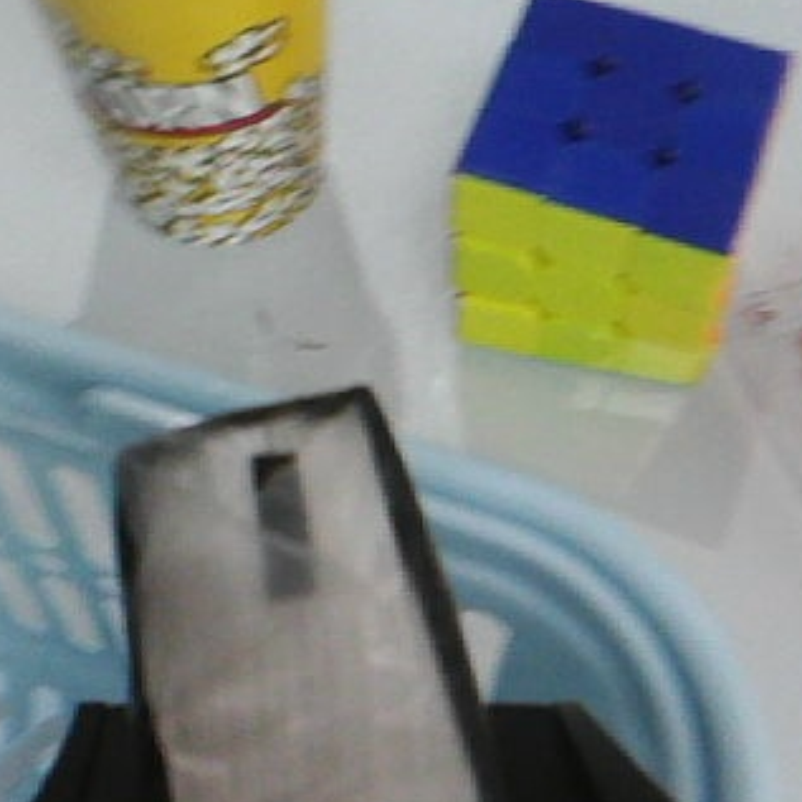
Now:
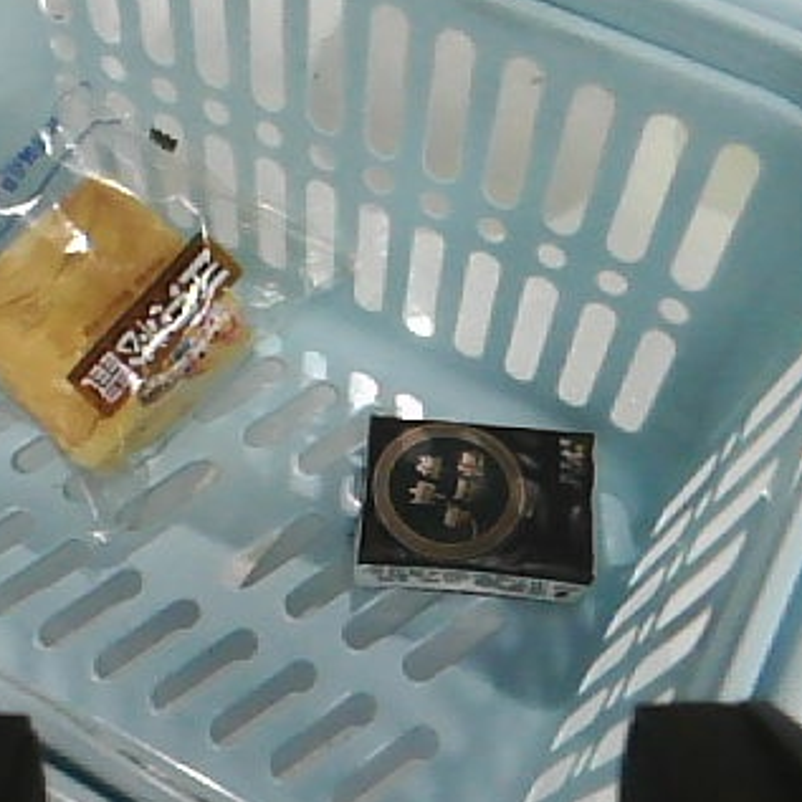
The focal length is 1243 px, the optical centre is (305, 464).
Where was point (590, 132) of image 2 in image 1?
hidden
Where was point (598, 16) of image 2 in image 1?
hidden
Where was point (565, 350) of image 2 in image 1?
hidden
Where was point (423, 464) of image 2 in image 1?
out of view
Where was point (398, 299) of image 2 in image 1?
hidden
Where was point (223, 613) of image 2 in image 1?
out of view
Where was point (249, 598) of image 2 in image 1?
out of view
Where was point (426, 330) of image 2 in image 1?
hidden
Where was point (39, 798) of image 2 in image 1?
on the gripper
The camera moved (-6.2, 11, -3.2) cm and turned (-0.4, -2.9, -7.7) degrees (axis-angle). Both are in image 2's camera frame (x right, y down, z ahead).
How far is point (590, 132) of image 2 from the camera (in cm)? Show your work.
Match in image 1: hidden, so can't triangulate
Depth by eye ≈ 31.7 cm
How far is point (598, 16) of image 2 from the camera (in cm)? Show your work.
Match in image 1: hidden, so can't triangulate
Depth by eye ≈ 29.1 cm
